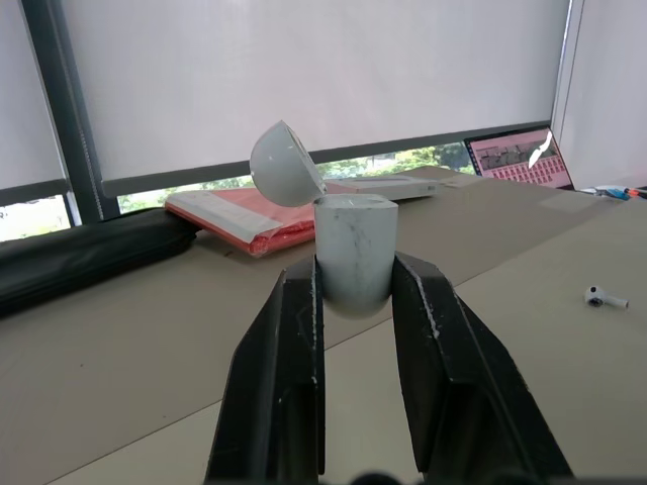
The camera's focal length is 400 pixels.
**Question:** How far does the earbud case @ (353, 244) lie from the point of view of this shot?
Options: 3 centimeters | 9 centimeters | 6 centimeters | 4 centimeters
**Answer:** 9 centimeters

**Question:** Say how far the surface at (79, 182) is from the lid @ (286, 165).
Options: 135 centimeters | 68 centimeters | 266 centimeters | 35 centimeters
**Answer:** 68 centimeters

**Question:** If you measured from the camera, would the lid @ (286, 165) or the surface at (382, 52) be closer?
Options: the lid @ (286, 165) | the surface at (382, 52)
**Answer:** the lid @ (286, 165)

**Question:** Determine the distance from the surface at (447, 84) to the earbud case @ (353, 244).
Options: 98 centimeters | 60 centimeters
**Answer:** 98 centimeters

